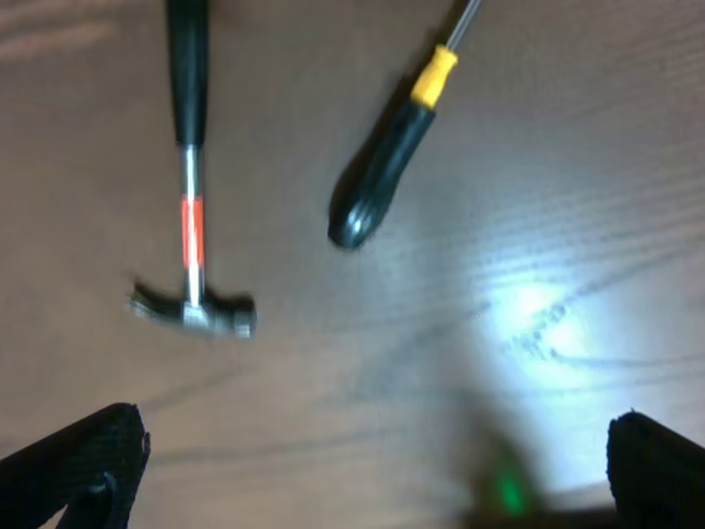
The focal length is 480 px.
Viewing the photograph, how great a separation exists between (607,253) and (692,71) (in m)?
0.091

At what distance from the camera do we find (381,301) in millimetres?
263

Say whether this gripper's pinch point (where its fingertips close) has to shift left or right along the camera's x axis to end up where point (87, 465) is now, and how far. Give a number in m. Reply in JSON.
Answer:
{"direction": "left", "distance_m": 0.048}

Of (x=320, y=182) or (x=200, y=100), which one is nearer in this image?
(x=200, y=100)

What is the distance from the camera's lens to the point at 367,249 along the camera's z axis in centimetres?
25.0

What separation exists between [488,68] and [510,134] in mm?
32

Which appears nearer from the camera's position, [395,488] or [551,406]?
[551,406]

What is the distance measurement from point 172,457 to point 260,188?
20.3cm

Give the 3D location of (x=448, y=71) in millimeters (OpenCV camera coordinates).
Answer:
(41, -83, 202)

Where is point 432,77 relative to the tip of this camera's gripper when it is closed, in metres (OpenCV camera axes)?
(0.030, -0.114, 0.106)

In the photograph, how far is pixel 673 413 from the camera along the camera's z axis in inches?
11.27

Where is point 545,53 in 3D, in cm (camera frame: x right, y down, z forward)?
(8.5, -9.2, 20.4)

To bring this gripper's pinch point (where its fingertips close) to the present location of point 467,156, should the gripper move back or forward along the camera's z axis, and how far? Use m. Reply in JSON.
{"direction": "forward", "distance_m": 0.130}

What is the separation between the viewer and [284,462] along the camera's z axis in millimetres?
322

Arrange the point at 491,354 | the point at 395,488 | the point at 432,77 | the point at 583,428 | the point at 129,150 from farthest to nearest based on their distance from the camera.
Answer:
1. the point at 395,488
2. the point at 583,428
3. the point at 491,354
4. the point at 129,150
5. the point at 432,77

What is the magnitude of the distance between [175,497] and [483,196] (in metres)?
0.296

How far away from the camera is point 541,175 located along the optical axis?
227 mm

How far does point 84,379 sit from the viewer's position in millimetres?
299

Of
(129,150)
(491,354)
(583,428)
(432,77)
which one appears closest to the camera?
(432,77)

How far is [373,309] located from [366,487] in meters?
0.144

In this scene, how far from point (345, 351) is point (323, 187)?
9.9 cm

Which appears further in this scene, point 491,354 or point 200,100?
point 491,354

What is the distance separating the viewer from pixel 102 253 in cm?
26.0

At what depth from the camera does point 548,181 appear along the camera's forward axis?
22.8 cm

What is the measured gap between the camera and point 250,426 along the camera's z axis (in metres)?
0.309

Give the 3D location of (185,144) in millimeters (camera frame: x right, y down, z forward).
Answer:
(-76, -55, 223)

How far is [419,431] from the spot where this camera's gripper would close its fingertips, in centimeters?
22.5
